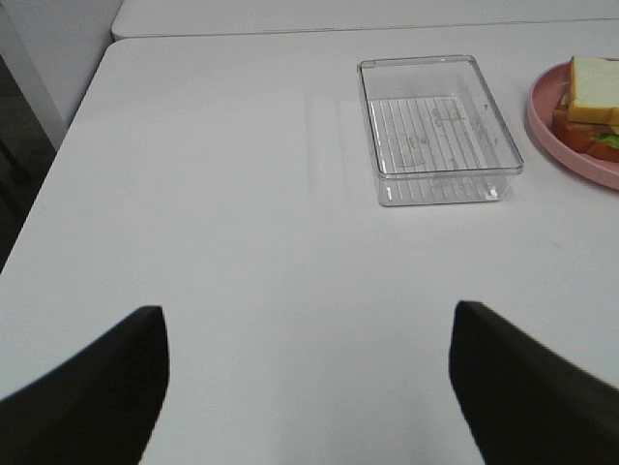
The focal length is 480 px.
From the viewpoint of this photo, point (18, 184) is 166.9 cm away.
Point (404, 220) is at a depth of 46.1 cm.
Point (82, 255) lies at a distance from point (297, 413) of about 24.6 cm.
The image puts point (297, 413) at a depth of 34.6 cm.
